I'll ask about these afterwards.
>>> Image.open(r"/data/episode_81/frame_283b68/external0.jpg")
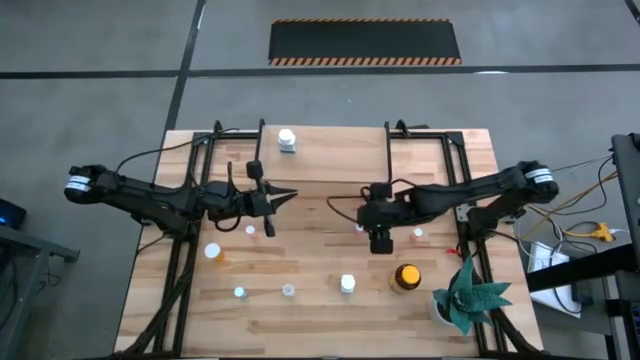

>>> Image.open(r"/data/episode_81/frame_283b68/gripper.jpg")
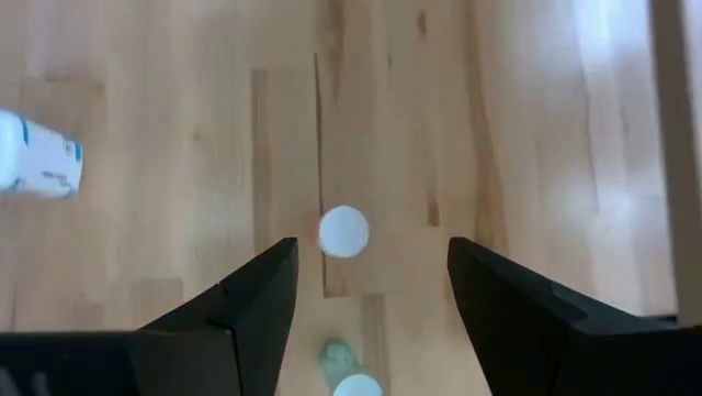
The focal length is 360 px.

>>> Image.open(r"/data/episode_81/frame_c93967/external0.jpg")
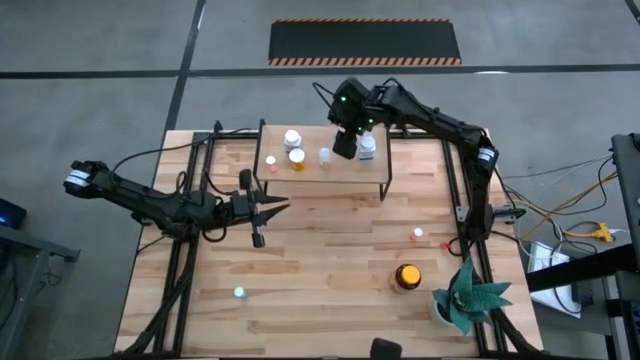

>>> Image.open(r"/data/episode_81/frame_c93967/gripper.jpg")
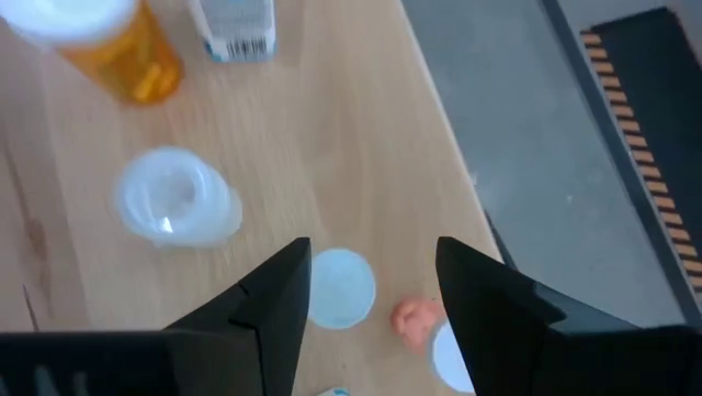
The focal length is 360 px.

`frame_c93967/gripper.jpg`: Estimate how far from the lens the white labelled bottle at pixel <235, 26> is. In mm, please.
I'd say 168 millimeters.
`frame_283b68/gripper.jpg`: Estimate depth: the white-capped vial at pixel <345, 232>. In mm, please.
The white-capped vial at pixel <345, 232> sits about 182 millimeters away.
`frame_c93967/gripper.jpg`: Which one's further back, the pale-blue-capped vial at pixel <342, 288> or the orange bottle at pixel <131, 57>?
The farther one is the orange bottle.
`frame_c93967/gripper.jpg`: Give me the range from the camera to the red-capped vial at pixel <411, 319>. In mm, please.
Depth: 172 millimeters.
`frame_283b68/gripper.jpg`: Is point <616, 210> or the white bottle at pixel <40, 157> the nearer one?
Pretty sure it's the white bottle at pixel <40, 157>.
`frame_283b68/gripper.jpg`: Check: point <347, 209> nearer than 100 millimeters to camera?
No
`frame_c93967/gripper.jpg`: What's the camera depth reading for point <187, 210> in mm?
About 120 millimeters from the camera.
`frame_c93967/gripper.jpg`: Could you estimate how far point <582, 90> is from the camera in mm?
Estimated at 1324 millimeters.
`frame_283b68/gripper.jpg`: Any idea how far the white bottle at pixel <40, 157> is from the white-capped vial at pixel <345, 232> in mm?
approx 154 millimeters
